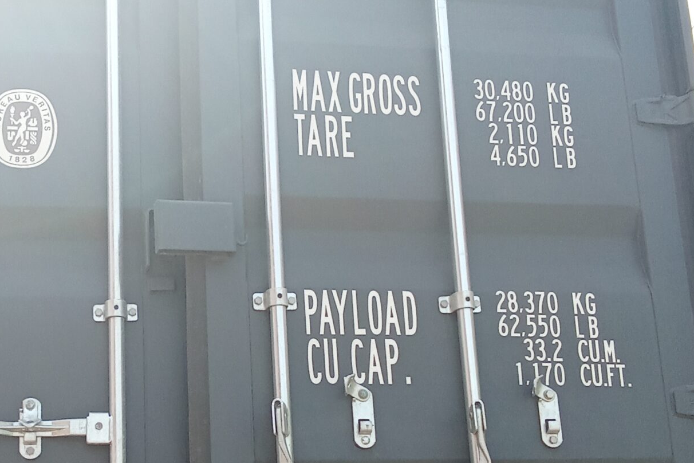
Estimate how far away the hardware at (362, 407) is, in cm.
250.2
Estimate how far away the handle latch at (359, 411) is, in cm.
250.2
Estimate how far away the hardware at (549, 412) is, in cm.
257.9
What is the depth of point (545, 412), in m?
2.559
